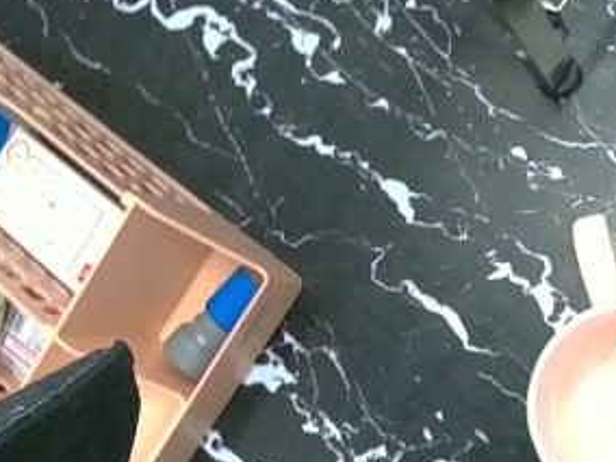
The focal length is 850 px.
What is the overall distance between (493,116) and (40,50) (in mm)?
311

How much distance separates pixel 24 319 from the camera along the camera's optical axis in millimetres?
521

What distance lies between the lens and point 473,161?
0.45 m

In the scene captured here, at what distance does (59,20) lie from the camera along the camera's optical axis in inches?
22.80

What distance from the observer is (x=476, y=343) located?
17.11 inches

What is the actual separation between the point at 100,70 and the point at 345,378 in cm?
25.6

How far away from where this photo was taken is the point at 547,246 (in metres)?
0.42

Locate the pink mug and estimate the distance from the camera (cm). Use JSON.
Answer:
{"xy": [601, 411], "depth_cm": 36.0}

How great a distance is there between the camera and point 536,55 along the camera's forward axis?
0.38 metres

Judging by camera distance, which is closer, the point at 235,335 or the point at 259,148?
the point at 235,335

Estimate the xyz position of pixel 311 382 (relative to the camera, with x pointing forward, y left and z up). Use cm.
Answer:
(47.2, -0.2, -8.4)

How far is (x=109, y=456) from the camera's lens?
0.452ft

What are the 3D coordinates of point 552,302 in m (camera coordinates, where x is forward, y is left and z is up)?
(0.420, -0.123, -0.036)

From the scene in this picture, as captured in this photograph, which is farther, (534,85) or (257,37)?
(257,37)

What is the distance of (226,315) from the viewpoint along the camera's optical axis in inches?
18.31

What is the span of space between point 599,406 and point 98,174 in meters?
0.27

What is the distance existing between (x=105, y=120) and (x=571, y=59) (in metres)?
0.29
